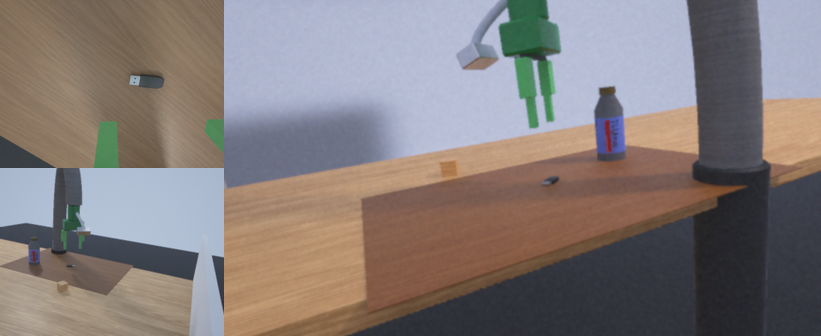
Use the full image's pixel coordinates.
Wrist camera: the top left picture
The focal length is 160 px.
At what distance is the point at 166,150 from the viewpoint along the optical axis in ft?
0.785

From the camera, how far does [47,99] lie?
0.209 metres

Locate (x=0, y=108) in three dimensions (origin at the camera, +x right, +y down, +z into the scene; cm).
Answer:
(-15.3, 3.4, 21.5)

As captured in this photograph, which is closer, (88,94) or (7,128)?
(88,94)

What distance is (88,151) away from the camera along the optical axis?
0.242 m

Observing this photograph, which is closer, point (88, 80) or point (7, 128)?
point (88, 80)

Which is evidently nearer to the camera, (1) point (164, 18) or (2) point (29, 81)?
(1) point (164, 18)

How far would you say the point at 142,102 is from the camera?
209mm

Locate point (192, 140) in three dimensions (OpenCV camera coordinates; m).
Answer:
(0.119, 0.084, 0.232)

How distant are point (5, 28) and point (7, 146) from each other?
1649 millimetres

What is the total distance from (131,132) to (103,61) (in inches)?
4.42

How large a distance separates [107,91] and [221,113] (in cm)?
16.0

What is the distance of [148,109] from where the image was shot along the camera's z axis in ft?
0.699

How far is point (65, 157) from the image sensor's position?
24.6 cm

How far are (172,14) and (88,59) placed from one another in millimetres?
106

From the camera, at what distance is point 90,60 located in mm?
189

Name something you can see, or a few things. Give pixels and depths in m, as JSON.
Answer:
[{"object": "USB stick", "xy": [147, 80], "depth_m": 0.190}]

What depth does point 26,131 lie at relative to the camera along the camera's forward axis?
0.750 ft
